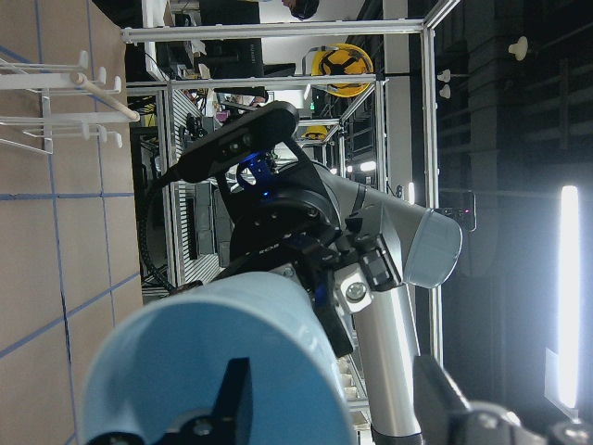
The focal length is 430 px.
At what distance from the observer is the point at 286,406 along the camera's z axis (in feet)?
0.55

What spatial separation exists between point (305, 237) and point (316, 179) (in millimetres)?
102

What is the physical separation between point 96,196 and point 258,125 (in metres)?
0.89

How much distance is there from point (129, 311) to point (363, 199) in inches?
40.07

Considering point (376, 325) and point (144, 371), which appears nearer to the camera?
point (144, 371)

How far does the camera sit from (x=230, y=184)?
309 millimetres

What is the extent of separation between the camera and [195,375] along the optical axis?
167mm

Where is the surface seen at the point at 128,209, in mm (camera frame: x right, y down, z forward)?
(-496, -44, 1248)

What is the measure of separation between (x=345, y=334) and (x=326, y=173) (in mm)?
224

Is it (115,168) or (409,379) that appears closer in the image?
(409,379)

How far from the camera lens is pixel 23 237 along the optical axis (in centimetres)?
73.0

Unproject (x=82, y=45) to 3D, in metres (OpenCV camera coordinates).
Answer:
(-0.501, -0.413, 0.993)

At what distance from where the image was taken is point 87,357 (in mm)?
945

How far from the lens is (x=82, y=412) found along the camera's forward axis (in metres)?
0.13

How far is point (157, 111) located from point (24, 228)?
1.20 metres

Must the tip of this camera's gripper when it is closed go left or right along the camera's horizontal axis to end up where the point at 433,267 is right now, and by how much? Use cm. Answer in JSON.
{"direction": "right", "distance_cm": 11.1}

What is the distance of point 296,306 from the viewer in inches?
6.34

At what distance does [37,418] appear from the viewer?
0.74 m

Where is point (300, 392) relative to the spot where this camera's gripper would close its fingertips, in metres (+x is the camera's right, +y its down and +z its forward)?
(-0.012, 0.007, 0.005)

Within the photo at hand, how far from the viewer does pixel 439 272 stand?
15.63 inches

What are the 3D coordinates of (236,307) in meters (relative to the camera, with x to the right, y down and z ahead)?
(-0.021, 0.028, 0.143)

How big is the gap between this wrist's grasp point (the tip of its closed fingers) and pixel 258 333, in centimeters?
3.5

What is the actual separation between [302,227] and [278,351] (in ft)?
0.35

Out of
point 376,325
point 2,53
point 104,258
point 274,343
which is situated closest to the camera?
point 274,343

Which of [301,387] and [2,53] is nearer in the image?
[301,387]

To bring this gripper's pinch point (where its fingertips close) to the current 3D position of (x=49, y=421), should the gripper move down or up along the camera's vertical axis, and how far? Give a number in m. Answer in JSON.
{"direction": "down", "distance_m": 0.301}

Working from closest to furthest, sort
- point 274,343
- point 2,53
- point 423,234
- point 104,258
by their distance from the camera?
point 274,343 → point 423,234 → point 2,53 → point 104,258
